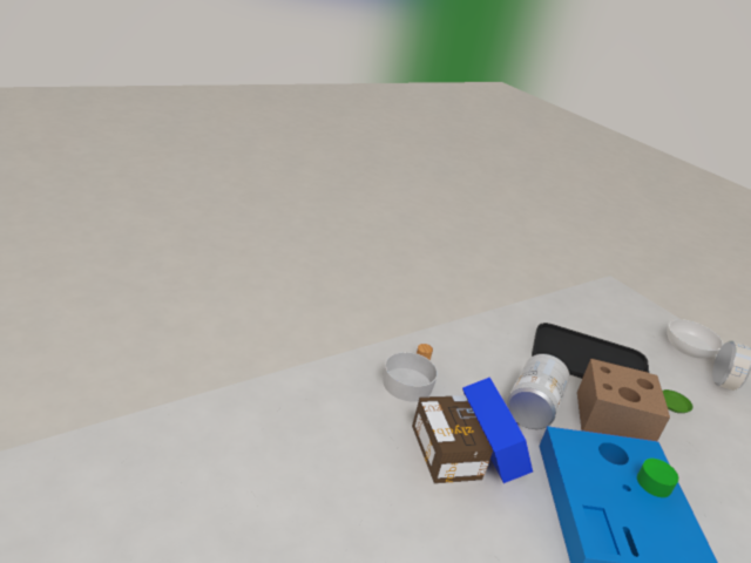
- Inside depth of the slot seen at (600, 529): 6 millimeters
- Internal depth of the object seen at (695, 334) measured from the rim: 24 millimeters
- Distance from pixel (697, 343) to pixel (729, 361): 152 millimeters
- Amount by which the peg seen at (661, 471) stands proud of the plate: 24 millimeters
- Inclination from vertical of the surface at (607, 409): 0°
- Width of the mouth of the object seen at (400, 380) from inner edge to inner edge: 81 millimeters
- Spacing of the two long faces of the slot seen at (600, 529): 29 millimeters
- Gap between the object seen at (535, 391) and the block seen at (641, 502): 20 millimeters
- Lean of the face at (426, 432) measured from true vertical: 1°
